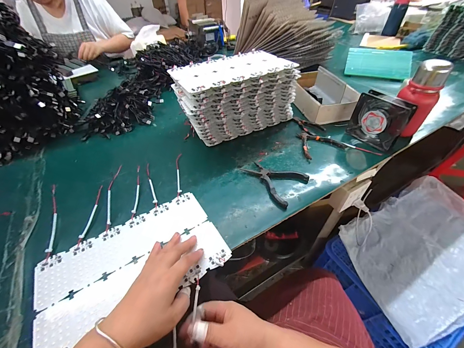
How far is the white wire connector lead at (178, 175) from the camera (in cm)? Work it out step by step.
Edge pixels: (178, 154), (179, 196)
Real size ≈ 10.4 cm
Size in pixels = √((179 − 178)² + (196 − 154)²) = 42 px
Focal length ≈ 210 px
Depth = focal length × real size ÷ size in pixels = 210 × 10.4 ÷ 42 = 52.0 cm
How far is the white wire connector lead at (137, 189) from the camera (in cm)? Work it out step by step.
Edge pixels: (140, 166), (132, 218)
Real size ≈ 12.1 cm
Size in pixels = √((140 − 132)² + (218 − 166)²) = 53 px
Depth = focal length × real size ÷ size in pixels = 210 × 12.1 ÷ 53 = 47.9 cm
